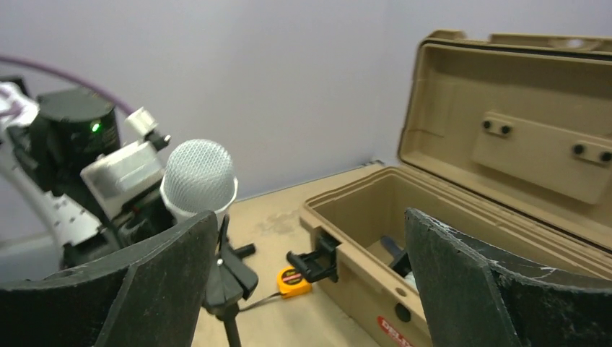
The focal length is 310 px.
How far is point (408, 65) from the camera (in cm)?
83.9
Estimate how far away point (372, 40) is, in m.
0.887
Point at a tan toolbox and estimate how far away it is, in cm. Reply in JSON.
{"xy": [504, 153], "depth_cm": 47.4}
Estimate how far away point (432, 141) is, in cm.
59.0
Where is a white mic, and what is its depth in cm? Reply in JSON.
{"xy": [198, 189], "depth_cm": 19.1}
